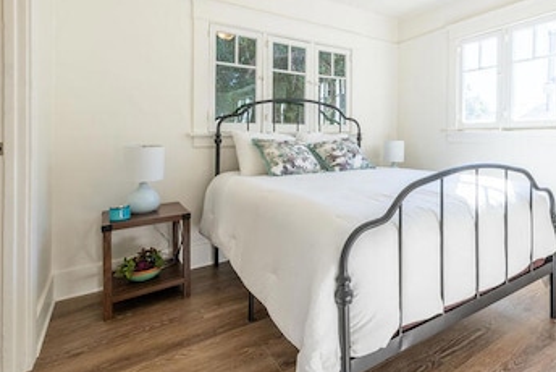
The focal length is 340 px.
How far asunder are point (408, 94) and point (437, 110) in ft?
1.50

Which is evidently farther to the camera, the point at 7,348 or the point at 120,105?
the point at 120,105

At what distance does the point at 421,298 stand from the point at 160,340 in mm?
1390

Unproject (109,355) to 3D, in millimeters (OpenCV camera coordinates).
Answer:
(-768, 777, 1950)

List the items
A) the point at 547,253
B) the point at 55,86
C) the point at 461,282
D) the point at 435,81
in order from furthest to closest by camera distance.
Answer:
1. the point at 435,81
2. the point at 55,86
3. the point at 547,253
4. the point at 461,282

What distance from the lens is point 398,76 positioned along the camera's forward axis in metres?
3.68

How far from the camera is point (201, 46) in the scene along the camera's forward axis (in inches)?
108

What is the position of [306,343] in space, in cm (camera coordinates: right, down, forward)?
(12, 49, 118)

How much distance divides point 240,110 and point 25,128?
149 centimetres

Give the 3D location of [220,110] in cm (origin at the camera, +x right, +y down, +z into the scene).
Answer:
(-44, -68, 292)

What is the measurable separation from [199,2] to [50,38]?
1.04 meters

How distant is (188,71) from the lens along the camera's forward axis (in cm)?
274

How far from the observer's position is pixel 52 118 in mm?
2368

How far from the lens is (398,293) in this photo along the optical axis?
124 cm

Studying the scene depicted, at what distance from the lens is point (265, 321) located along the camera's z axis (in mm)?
2119

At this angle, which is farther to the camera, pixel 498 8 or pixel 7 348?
pixel 498 8

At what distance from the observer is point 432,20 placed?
123 inches

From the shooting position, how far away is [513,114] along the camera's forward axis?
8.41ft

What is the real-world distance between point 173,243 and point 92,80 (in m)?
1.28

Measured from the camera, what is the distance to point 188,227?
241 cm

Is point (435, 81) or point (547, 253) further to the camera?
point (435, 81)

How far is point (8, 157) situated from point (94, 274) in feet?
3.89

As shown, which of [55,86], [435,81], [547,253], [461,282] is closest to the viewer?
[461,282]
